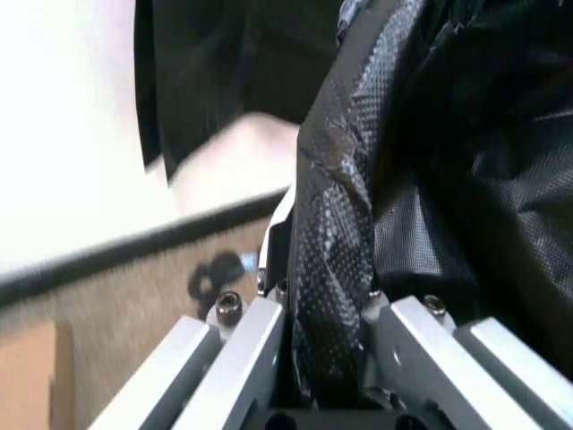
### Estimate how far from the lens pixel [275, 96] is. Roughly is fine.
46 cm

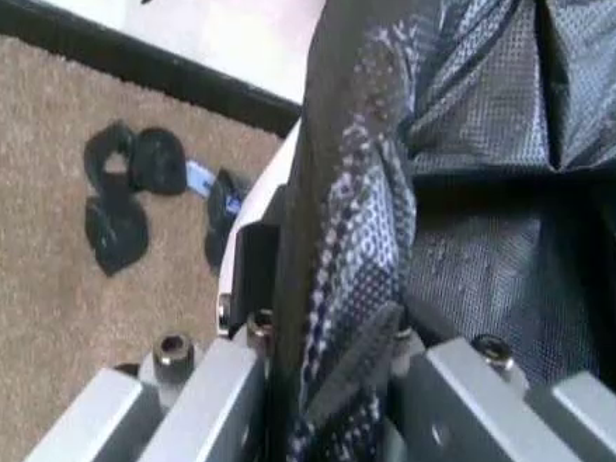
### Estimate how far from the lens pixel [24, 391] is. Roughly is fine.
37 cm

